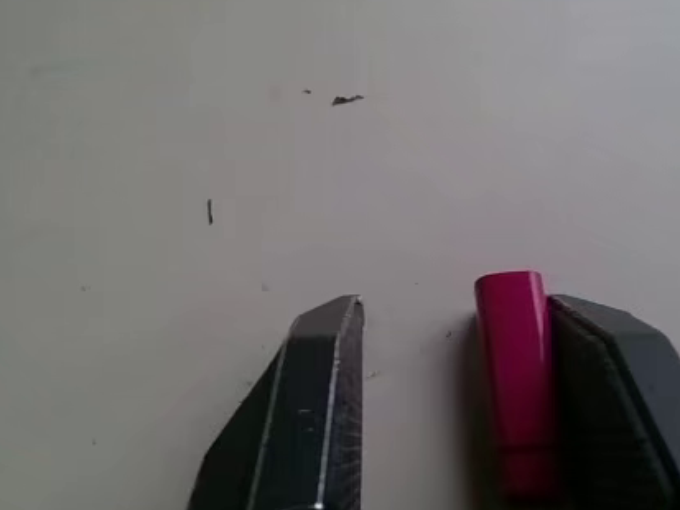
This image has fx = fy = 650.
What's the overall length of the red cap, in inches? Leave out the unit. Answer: 1.2
